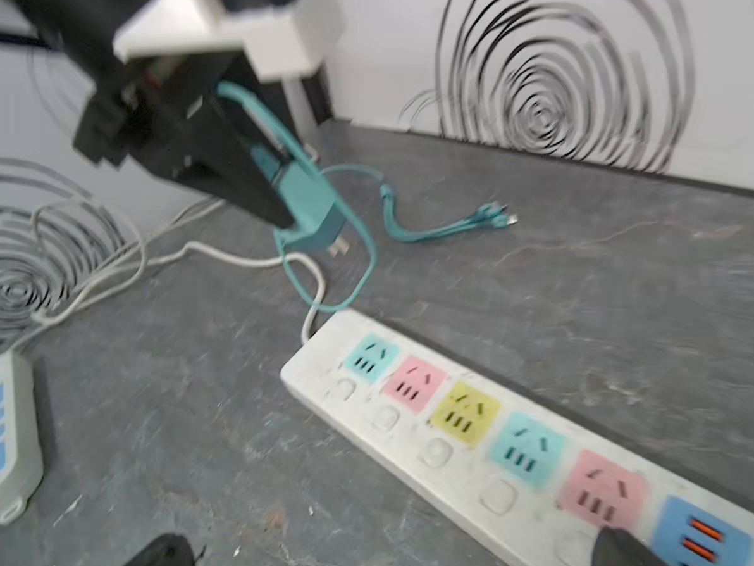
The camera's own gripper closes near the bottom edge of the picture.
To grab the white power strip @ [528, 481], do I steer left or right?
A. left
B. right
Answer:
B.
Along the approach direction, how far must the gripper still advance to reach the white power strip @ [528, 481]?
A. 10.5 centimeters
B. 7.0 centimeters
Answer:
A.
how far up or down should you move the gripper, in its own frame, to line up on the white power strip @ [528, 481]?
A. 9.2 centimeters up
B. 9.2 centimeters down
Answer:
B.
